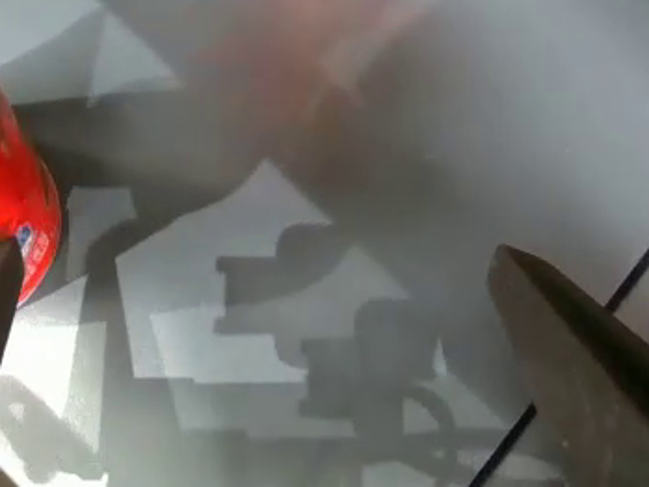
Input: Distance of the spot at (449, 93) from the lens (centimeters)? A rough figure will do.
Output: about 25 centimeters
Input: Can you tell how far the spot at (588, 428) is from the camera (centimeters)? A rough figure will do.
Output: about 10 centimeters
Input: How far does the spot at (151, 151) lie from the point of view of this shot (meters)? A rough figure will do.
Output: about 0.20 meters
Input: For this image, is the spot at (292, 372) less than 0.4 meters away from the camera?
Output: yes
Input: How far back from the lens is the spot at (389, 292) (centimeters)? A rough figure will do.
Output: about 21 centimeters
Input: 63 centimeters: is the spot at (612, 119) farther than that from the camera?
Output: no
